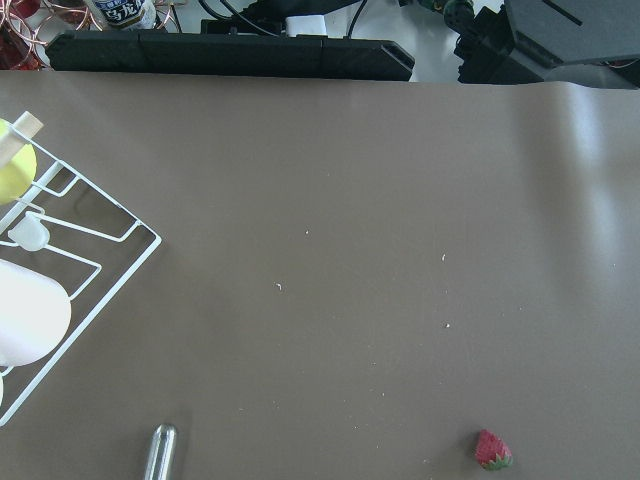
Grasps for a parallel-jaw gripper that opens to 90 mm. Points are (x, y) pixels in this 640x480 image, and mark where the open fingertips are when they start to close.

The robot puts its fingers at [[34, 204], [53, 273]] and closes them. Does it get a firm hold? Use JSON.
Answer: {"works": true}

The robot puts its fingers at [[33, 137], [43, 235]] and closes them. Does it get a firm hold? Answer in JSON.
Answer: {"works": false, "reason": "finger_hits_object"}

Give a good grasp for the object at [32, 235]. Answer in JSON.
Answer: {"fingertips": [[34, 285], [52, 187]]}

